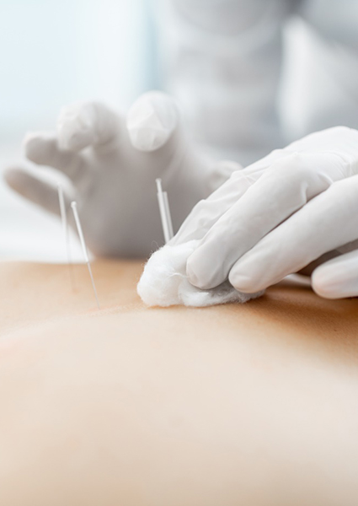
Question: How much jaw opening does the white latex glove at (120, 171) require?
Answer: About 3.4in.

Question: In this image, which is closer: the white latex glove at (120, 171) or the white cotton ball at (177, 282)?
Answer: The white cotton ball.

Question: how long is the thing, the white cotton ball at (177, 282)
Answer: About 1.8in.

